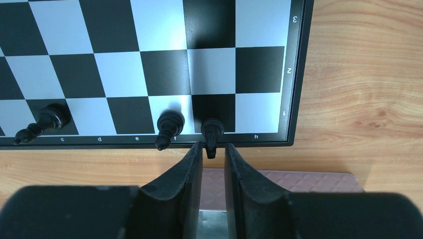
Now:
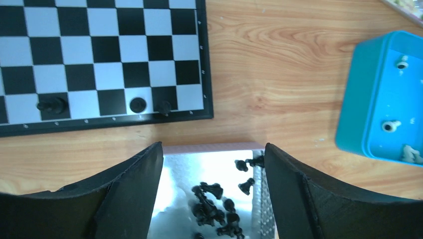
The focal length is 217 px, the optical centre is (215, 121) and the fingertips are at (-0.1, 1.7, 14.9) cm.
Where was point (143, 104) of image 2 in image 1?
[180, 121]
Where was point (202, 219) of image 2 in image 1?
out of view
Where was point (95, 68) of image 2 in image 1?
[97, 61]
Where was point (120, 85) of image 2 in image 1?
[141, 91]
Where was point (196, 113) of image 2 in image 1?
[264, 137]
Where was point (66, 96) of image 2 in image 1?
[65, 104]
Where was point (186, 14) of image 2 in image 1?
out of view
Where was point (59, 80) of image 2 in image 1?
[49, 82]
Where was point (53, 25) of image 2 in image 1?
out of view
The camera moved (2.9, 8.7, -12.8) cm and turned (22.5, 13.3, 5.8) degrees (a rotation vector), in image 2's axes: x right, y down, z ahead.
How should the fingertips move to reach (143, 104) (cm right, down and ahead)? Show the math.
Same point in image 1: (180, 121)
Lens distortion: small
Without the rotation = (180, 121) rotated by (-22.5, -13.3, -5.8) degrees = (124, 222)
Disparity in y = 222 - 104 = 118 px
Pixels from centre = 222 - 121 = 101 px
Depth = (focal length * move down - pixels from centre * move ahead) / disparity = (217 * 8.7 - 101 * (-12.8)) / 118 = (1887.9 - (-1292.8)) / 118 = 3180.7 / 118 = 27.0 cm
Right of the camera = (x - centre x) * depth / focal length = (143 - 215) * 27.0 / 217 = -9.0 cm
Down from the camera = (y - centre y) * depth / focal length = (104 - 121) * 27.0 / 217 = -2.1 cm
Offset = (right, down, depth) - fingertips = (-9.0, -2.1, 27.0) - (-0.1, 1.7, 14.9) = (-8.9, -3.8, 12.1) cm
Between the fingers? no
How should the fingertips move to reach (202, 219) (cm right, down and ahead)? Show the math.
Same point in image 1: out of view, so can't triangulate
Depth by eye ~ 30.6 cm
Right of the camera ~ -1.8 cm
Down from the camera ~ 14.0 cm
Offset = (right, down, depth) - fingertips = (-1.8, 14.0, 30.6) - (-0.1, 1.7, 14.9) = (-1.7, 12.3, 15.7) cm
Between the fingers? no
